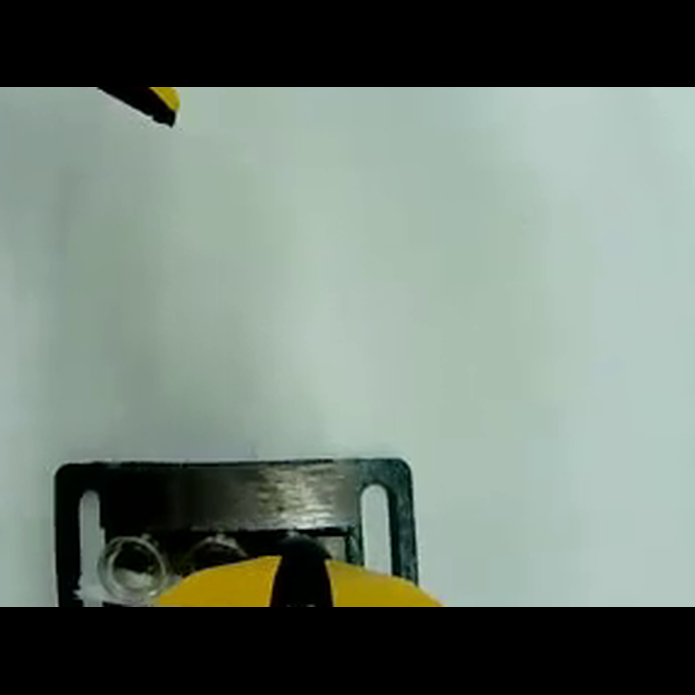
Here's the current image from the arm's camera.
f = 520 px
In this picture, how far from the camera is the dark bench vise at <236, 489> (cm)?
Estimated at 14.5 cm.
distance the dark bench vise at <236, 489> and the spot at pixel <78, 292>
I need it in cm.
My estimate is 11.5 cm.
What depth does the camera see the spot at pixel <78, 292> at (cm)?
19.6 cm.
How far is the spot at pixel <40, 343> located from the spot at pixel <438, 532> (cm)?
My estimate is 18.0 cm.
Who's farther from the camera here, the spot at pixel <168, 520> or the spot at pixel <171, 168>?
That would be the spot at pixel <171, 168>.
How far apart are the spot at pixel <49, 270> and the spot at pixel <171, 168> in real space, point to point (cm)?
Roughly 7.4 cm.
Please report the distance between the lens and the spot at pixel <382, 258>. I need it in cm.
The spot at pixel <382, 258> sits about 22.6 cm away.
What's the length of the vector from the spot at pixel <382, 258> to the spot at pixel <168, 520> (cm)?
That's roughly 14.4 cm.
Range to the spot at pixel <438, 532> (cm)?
Roughly 19.5 cm.
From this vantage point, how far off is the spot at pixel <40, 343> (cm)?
Estimated at 18.6 cm.
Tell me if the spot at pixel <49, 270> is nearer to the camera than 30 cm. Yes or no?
Yes
